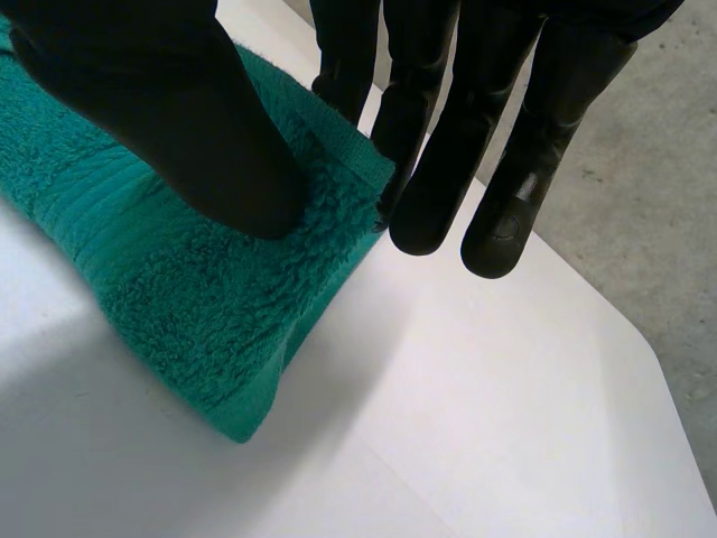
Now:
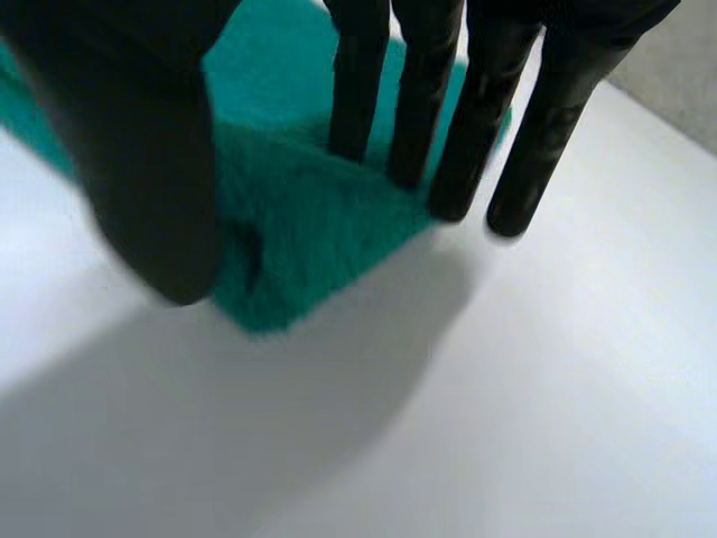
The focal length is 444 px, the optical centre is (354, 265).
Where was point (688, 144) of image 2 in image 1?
[534, 237]
